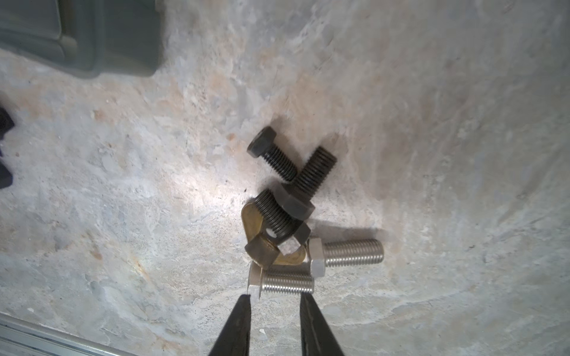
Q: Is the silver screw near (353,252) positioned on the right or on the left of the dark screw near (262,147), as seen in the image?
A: right
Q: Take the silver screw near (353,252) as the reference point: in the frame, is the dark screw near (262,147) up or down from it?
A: up
